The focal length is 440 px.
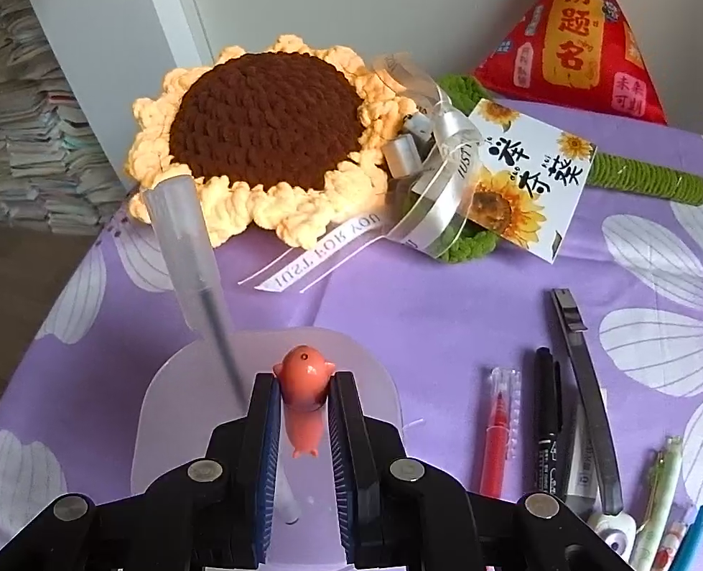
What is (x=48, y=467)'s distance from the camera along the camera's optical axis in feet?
0.621

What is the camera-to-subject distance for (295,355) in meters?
0.114

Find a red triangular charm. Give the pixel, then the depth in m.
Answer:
(572, 39), 0.343 m

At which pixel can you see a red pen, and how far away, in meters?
(500,426), 0.187 meters

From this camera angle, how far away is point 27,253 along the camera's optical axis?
1.085 m

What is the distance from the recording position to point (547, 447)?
0.580 ft

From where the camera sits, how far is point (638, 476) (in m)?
0.165

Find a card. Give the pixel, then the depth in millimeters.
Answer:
[529,175], 249 millimeters

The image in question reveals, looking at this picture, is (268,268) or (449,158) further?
(268,268)

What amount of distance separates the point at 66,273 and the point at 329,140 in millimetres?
1068

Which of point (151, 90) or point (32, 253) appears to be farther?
point (32, 253)

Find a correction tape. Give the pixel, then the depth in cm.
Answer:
(612,531), 14.0 cm

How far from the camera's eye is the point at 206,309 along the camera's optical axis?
0.108 m

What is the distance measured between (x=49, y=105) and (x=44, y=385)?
82.8cm

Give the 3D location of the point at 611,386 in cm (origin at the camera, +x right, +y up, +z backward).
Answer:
(13.4, -5.1, -19.5)

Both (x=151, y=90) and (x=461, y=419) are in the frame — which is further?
(x=151, y=90)

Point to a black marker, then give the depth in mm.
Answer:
(545, 419), 185 mm

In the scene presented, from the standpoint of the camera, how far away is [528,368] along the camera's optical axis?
0.207 m

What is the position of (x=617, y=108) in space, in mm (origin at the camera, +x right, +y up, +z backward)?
(259, 163, -343)

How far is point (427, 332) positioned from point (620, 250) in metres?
0.139

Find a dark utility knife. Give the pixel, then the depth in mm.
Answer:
[583, 376], 188 mm

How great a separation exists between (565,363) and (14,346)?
1.179 m

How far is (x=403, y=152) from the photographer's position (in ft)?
0.824
